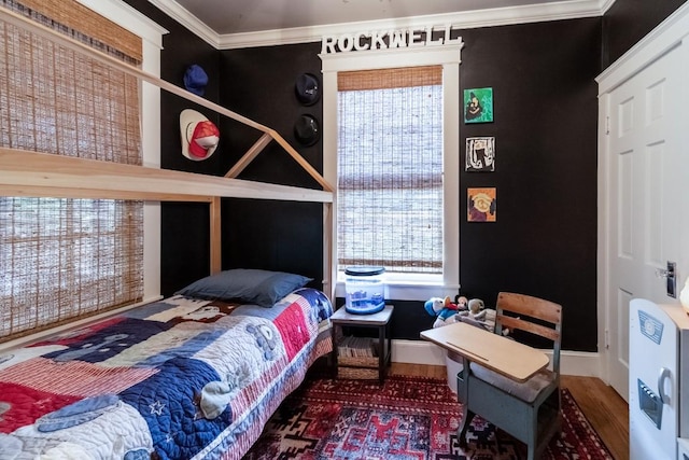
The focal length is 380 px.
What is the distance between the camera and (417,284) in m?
2.98

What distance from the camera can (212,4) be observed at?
9.02 ft

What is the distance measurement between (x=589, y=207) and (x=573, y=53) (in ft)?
3.64

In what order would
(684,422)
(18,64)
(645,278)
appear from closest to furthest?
(684,422)
(18,64)
(645,278)

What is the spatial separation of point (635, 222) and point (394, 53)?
202 centimetres

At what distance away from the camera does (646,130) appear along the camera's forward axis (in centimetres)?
216

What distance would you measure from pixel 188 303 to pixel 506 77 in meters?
2.75

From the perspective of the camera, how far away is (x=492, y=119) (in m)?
2.86

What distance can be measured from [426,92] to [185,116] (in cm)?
184

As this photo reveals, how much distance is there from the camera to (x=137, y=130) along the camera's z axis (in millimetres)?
2430

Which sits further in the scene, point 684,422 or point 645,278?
point 645,278

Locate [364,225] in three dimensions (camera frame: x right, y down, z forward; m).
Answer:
(0.16, -0.04, 3.11)

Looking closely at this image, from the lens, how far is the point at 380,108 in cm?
305

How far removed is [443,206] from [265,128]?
57.1 inches

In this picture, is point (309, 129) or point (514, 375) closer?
point (514, 375)

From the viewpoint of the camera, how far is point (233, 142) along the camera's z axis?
11.0 feet

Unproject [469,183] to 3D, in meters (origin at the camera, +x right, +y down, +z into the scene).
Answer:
(0.95, -0.35, 2.91)

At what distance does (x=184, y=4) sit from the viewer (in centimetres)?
275

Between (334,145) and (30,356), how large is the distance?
90.3 inches

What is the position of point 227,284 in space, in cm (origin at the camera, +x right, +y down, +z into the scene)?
(-78, 37, 257)

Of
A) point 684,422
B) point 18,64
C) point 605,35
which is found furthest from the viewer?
point 605,35

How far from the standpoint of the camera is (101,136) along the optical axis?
2170 mm

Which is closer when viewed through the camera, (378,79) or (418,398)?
(418,398)
